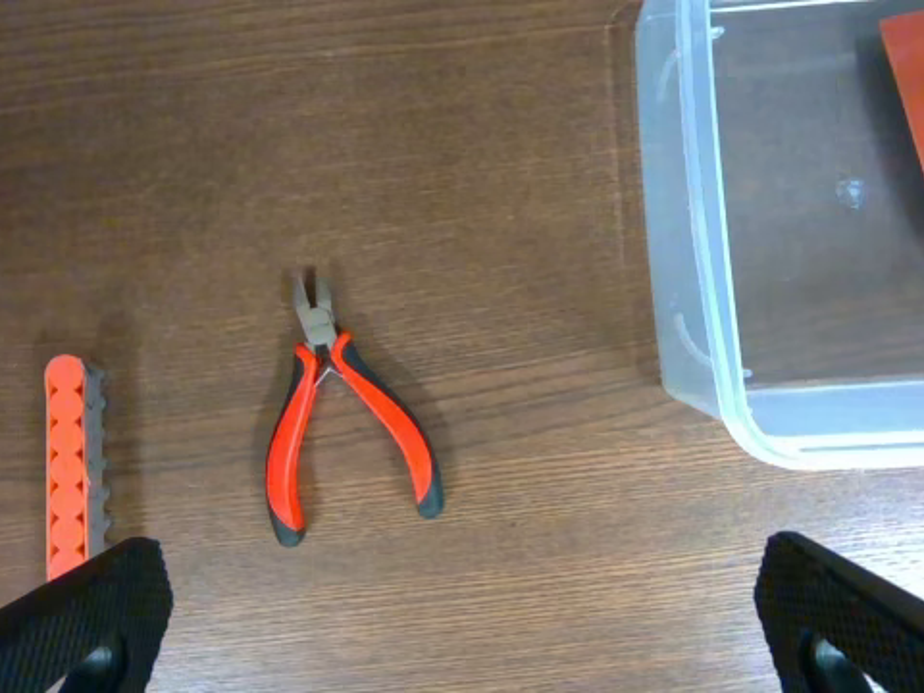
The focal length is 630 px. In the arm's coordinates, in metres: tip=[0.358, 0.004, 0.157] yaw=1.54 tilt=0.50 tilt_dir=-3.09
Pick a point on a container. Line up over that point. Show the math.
Container: pixel (874, 353)
Where the gripper would land: (482, 445)
Gap right in the picture ≈ 0.164 m
Gap up in the picture ≈ 0.041 m
Picture right, in the arm's axes = (cos(yaw), sin(yaw)) = (cos(1.54), sin(1.54)) = (0.031, 1.000)
Picture up, in the arm's axes = (-sin(yaw), cos(yaw)) = (-1.000, 0.031)
Move = gap right · picture right + gap up · picture up = 0.164 · (0.031, 1.000) + 0.041 · (-1.000, 0.031) = (-0.036, 0.165) m
New position = tip + move = (0.358, 0.004) + (-0.036, 0.165) = (0.322, 0.169) m
Length of the move = √((-0.036)² + 0.165²) = 0.169 m
Already lined up (within 0.02 m)? 0.169 ≥ 0.02, so no
